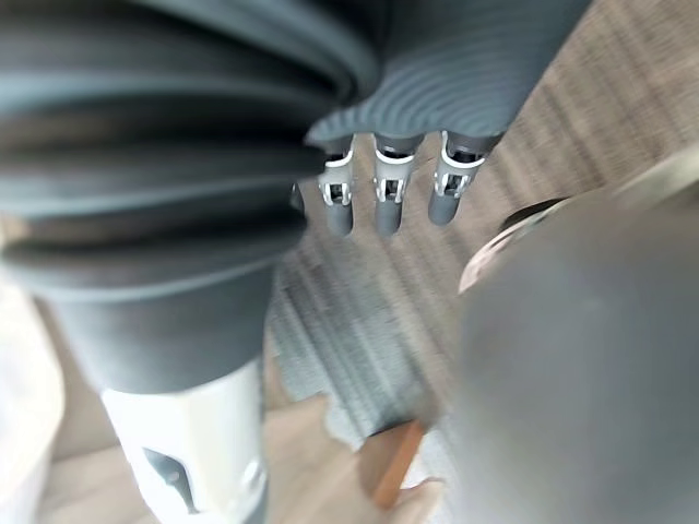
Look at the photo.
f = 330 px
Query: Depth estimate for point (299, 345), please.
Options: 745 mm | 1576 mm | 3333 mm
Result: 745 mm
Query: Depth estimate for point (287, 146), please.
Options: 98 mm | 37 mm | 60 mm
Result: 60 mm
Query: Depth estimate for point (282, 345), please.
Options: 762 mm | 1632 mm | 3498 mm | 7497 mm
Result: 762 mm
